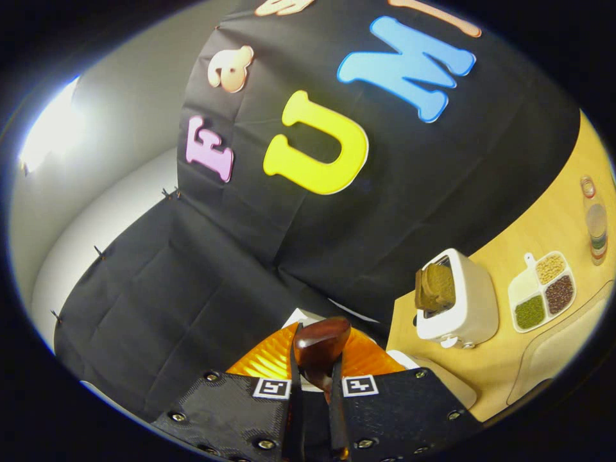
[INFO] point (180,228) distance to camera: 101.3 centimetres
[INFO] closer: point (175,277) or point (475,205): point (475,205)
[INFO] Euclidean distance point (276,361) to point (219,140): 88.8 centimetres
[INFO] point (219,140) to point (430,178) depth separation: 24.3 centimetres
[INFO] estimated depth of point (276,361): 8.3 centimetres
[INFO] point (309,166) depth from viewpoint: 62.6 centimetres
